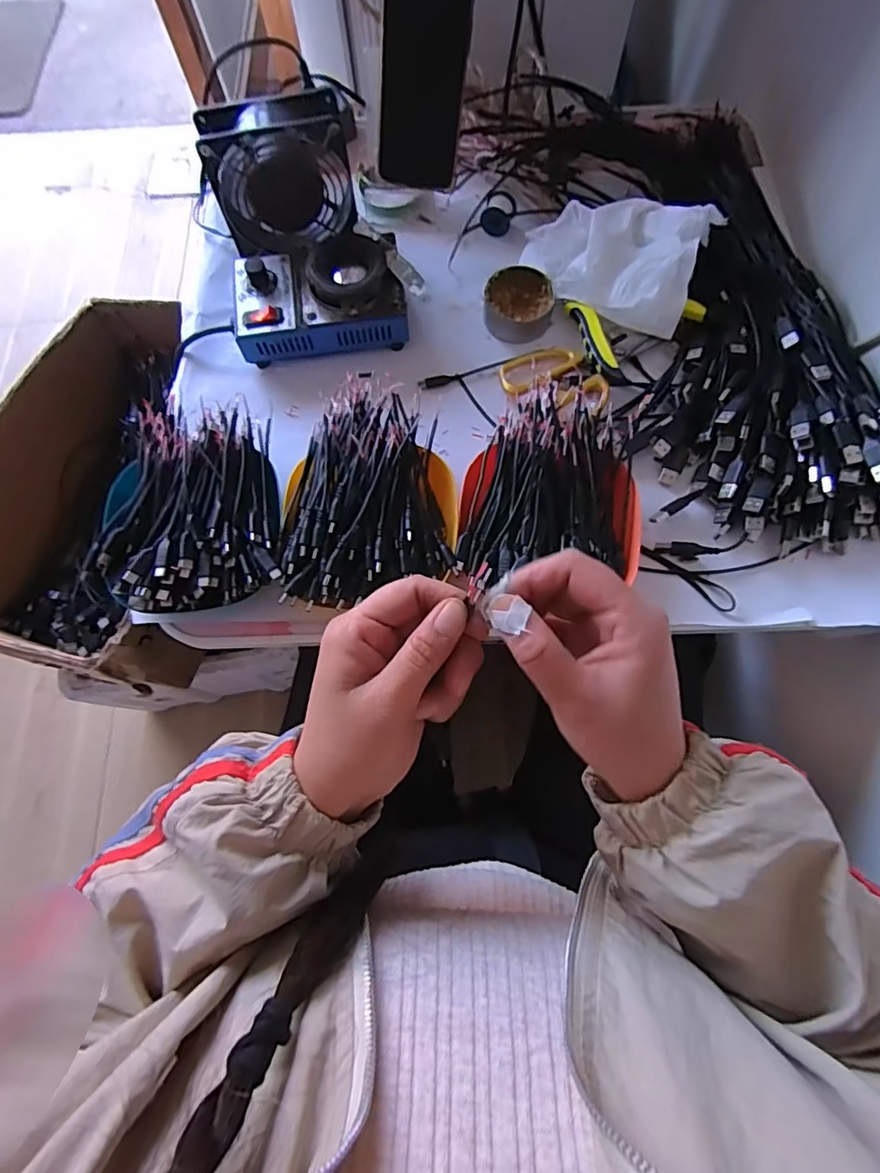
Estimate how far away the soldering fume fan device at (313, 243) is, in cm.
48.7
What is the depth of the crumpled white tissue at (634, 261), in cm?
49.9
